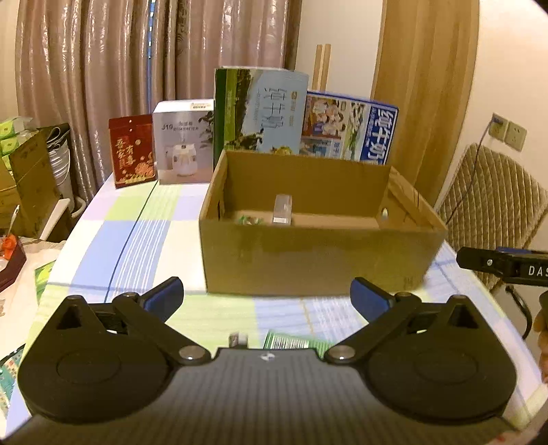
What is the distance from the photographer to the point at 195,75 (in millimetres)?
1236

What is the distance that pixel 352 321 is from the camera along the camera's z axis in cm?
32.7

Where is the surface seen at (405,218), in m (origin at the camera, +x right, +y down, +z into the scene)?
(0.250, 0.002, 0.418)

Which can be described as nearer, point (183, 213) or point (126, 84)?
point (183, 213)

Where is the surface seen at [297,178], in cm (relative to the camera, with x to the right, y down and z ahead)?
(5.6, -7.4, 48.1)

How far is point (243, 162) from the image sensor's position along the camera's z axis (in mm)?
459

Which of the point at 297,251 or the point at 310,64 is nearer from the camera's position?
the point at 297,251

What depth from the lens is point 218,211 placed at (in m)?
0.378

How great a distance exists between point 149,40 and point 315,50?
0.881 metres

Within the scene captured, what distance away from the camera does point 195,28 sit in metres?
1.075

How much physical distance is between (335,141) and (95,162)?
1458mm

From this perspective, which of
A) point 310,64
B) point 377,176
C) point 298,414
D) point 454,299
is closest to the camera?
point 298,414

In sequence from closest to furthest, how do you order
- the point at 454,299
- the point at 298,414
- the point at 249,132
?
the point at 298,414 < the point at 454,299 < the point at 249,132

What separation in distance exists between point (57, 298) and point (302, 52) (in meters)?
1.434

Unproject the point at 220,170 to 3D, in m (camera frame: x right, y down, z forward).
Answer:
(-0.075, -0.073, 0.393)

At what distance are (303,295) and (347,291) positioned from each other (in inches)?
2.61

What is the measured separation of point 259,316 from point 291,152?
41.3 centimetres

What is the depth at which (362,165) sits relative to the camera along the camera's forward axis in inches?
18.41

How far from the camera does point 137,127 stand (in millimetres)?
499

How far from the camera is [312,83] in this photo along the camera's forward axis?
1039 millimetres

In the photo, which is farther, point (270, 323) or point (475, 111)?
point (475, 111)

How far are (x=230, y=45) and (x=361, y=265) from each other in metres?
1.337

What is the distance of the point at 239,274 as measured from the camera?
32.3 cm
